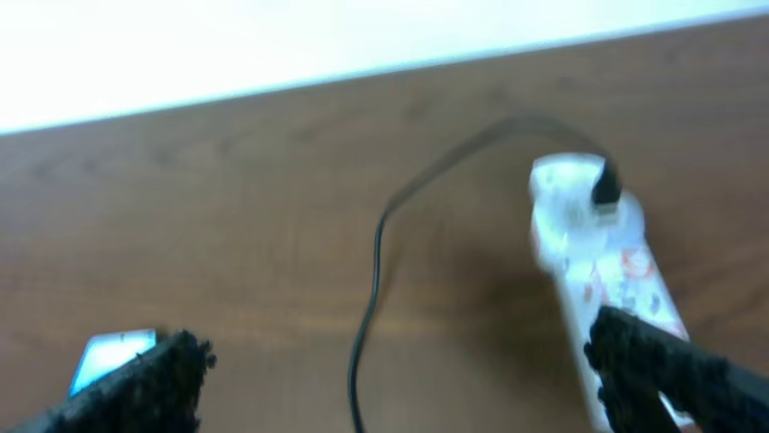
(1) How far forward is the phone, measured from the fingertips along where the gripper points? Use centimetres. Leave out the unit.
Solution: 18.6
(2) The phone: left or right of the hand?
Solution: left
